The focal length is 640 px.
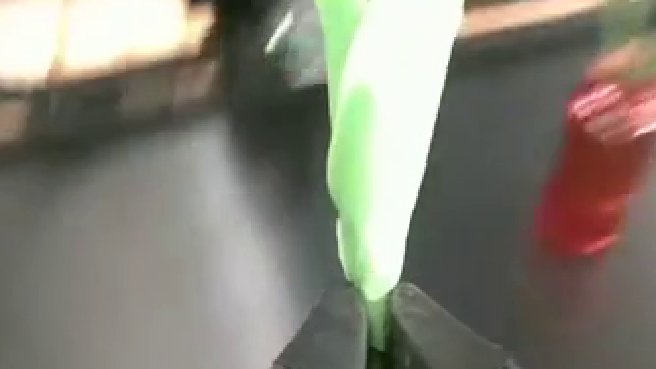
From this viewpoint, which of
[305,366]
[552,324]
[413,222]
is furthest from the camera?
[413,222]

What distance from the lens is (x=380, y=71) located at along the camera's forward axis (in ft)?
0.329

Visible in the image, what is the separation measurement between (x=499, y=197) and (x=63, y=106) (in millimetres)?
333

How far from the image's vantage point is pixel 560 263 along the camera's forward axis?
0.397 m

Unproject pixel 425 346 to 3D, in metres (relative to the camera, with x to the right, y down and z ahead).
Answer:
(0.012, 0.020, 0.079)

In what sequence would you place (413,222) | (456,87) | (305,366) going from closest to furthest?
(305,366), (413,222), (456,87)

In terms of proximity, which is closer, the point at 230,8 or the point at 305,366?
the point at 305,366

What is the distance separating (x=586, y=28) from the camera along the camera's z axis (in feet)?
1.734

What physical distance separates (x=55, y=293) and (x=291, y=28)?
243mm

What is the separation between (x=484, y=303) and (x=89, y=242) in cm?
26.1

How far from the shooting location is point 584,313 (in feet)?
1.233

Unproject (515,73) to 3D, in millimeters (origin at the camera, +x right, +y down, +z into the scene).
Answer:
(146, -86, 503)

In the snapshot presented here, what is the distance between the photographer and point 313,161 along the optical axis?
1.509ft

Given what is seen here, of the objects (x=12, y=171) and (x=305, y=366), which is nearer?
(x=305, y=366)

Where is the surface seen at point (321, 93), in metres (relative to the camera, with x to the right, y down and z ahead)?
(-0.005, -0.071, 0.502)

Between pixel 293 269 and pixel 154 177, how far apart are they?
0.429 ft

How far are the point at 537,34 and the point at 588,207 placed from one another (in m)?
0.211

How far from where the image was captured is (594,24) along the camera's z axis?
0.531m

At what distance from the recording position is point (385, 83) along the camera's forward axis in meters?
0.100

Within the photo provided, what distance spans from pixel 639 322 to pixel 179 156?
0.325 metres

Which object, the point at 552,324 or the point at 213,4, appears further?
the point at 213,4

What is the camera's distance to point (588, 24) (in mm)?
531

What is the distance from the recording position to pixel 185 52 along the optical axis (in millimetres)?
507
